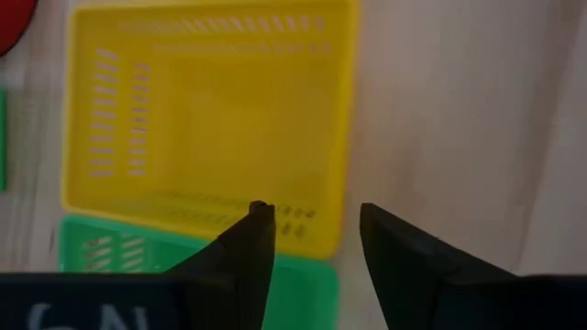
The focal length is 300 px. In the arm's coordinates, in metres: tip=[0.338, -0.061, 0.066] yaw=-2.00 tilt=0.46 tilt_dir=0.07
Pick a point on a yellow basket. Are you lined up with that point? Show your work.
Yellow basket: pixel (206, 119)
Where the gripper would land: (342, 205)
Error right in the image ≈ -0.088 m
Error up in the image ≈ 0.057 m
Image right, in the arm's axes = (cos(yaw), sin(yaw)) = (cos(-2.00), sin(-2.00)) = (-0.416, -0.909)
Image up, in the arm's axes = (-sin(yaw), cos(yaw)) = (0.909, -0.416)
Move = error right · image right + error up · image up = -0.088 · (-0.416, -0.909) + 0.057 · (0.909, -0.416) = (0.088, 0.056) m
New position = tip + move = (0.338, -0.061) + (0.088, 0.056) = (0.426, -0.005) m
Length of the move = √(0.088² + 0.056²) = 0.104 m
Lined up (within 0.02 m)? 0.104 ≥ 0.02, so no
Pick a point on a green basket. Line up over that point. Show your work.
Green basket: pixel (172, 250)
Where the gripper would land: (342, 205)
Error right in the image ≈ -0.118 m
Error up in the image ≈ -0.033 m
Image right, in the arm's axes = (cos(yaw), sin(yaw)) = (cos(-2.00), sin(-2.00)) = (-0.416, -0.909)
Image up, in the arm's axes = (-sin(yaw), cos(yaw)) = (0.909, -0.416)
Move = error right · image right + error up · image up = -0.118 · (-0.416, -0.909) + (-0.033) · (0.909, -0.416) = (0.019, 0.121) m
New position = tip + move = (0.338, -0.061) + (0.019, 0.121) = (0.357, 0.060) m
Length of the move = √(0.019² + 0.121²) = 0.122 m
Lined up before the move (within 0.02 m)? 0.122 ≥ 0.02, so no
